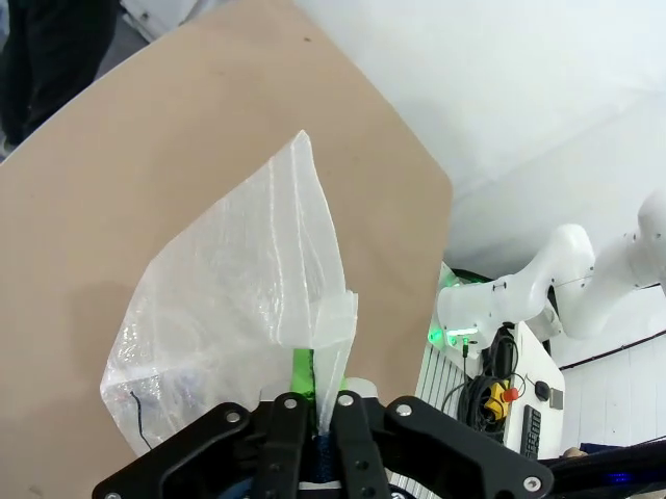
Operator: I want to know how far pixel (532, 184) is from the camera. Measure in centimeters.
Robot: 115.3 centimeters
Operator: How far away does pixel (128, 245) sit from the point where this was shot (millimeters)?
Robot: 329 millimeters
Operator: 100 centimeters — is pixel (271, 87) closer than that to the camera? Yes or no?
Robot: Yes
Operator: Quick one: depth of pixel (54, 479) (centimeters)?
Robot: 21.4 centimeters
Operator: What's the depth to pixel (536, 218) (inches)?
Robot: 49.6 inches
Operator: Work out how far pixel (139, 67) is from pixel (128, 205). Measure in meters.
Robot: 0.186 meters
